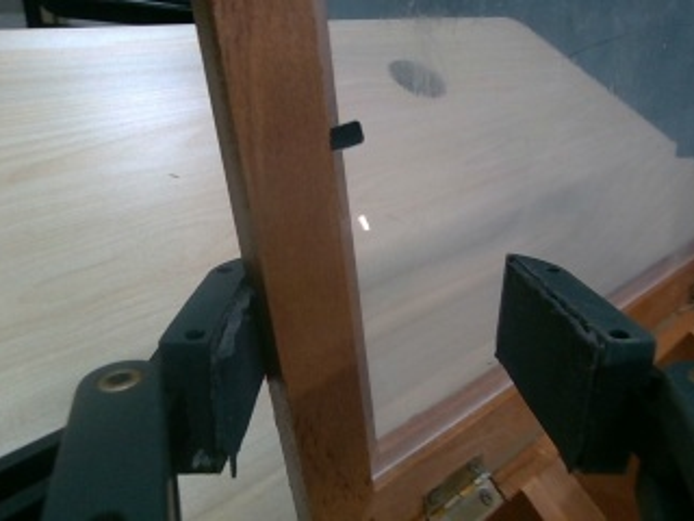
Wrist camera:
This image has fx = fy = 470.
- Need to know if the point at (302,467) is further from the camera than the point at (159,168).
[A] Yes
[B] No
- B
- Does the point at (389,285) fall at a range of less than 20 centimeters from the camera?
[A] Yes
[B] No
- A
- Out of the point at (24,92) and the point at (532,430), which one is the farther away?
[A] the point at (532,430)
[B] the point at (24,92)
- B
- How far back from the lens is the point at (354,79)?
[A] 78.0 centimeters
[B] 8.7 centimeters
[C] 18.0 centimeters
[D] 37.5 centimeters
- B
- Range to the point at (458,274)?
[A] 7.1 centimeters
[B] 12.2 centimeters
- B
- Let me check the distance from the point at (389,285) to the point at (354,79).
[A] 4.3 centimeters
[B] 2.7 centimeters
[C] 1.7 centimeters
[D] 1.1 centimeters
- A
